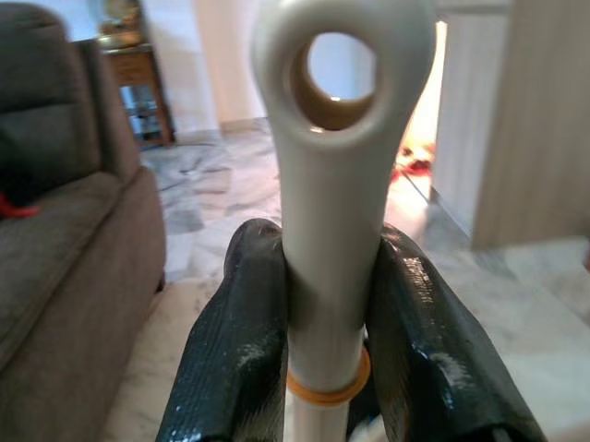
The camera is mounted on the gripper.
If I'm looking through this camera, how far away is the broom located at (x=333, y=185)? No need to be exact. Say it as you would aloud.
six centimetres
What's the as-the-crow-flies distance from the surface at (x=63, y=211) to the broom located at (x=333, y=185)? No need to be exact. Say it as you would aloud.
ninety centimetres
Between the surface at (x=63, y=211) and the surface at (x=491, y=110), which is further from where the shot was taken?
the surface at (x=491, y=110)
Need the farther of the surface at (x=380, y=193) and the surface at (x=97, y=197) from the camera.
the surface at (x=97, y=197)
